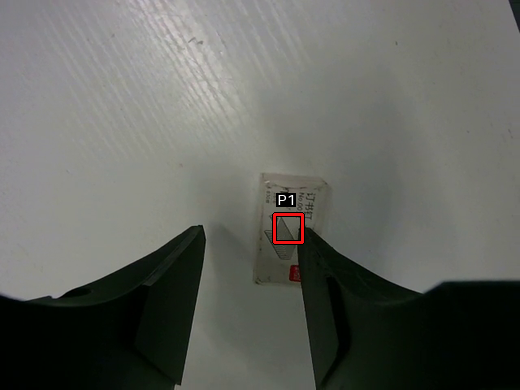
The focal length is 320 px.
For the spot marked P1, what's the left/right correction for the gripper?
Right: 19mm.

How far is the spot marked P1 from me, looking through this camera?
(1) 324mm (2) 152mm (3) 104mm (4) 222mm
(2)

